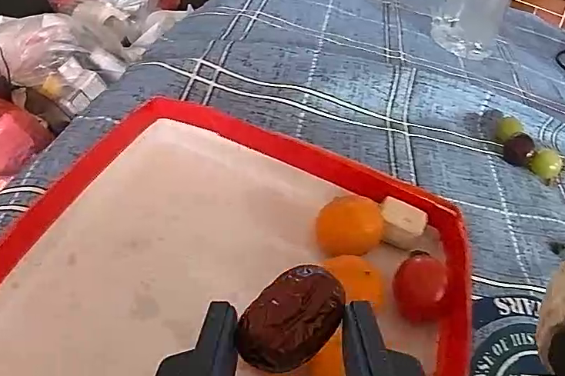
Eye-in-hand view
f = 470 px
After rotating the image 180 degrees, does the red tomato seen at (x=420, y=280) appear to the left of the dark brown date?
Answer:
yes
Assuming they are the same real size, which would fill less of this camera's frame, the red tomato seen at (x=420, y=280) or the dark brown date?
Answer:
the red tomato
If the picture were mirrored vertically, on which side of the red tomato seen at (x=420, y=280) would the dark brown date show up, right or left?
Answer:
left
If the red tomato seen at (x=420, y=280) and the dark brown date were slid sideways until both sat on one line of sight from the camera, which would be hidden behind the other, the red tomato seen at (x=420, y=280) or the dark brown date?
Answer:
the red tomato
